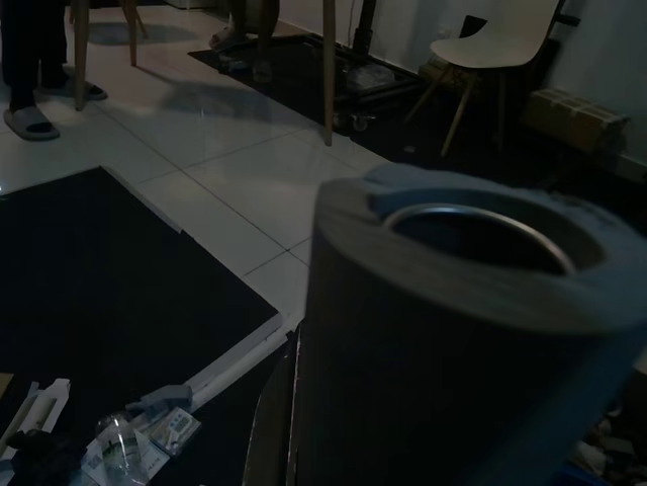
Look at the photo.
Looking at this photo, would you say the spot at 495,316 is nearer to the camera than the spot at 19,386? Yes.
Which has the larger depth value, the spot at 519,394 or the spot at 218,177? spot at 218,177
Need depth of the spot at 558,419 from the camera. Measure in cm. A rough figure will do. 7
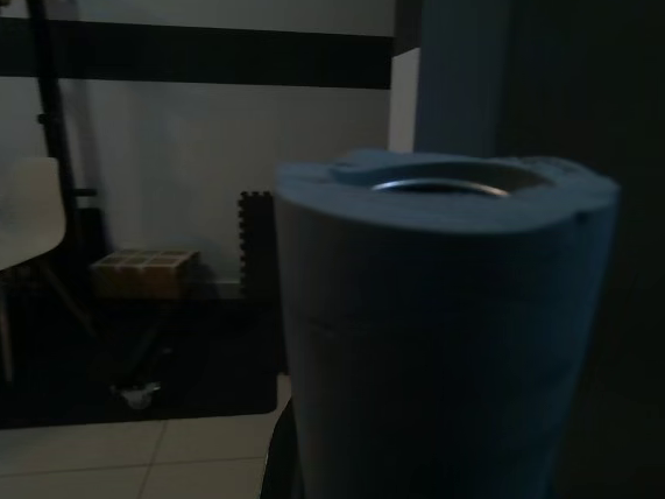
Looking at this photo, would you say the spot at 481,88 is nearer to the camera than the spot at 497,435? No.
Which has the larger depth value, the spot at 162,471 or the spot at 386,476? spot at 162,471
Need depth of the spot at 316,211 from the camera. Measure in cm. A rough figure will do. 6
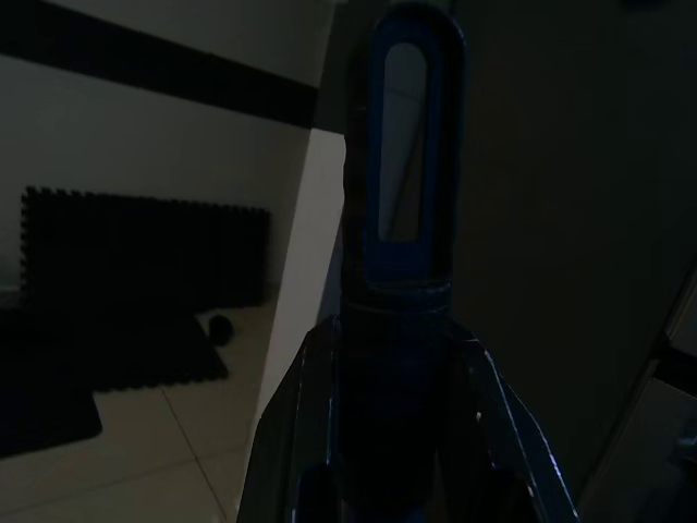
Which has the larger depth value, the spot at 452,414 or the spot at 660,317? spot at 660,317
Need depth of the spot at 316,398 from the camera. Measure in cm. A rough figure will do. 7
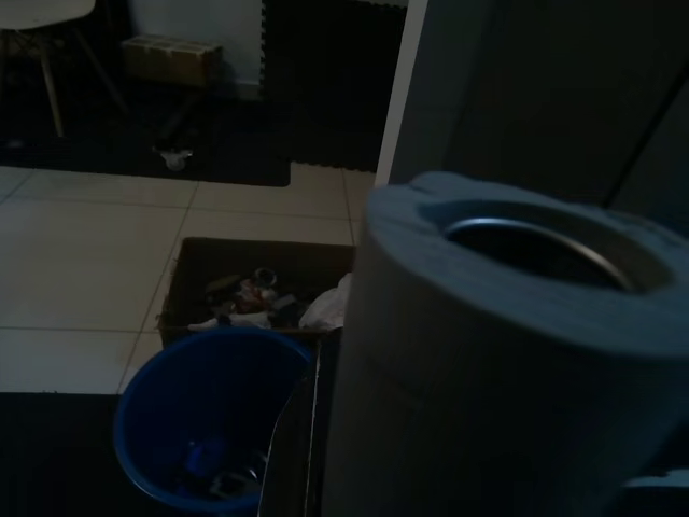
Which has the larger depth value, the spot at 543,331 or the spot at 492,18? spot at 492,18
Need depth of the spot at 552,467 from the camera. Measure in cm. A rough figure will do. 8
